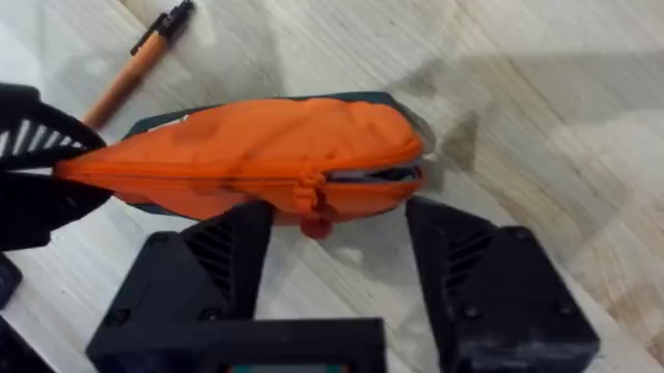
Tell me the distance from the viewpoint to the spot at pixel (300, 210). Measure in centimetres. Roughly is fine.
approximately 18cm
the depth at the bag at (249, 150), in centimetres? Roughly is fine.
approximately 19cm
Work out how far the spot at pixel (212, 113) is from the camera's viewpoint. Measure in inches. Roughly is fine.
approximately 9in
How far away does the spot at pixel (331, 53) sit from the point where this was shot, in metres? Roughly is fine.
approximately 0.26m
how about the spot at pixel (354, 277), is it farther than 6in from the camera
yes
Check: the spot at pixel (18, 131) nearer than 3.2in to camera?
no
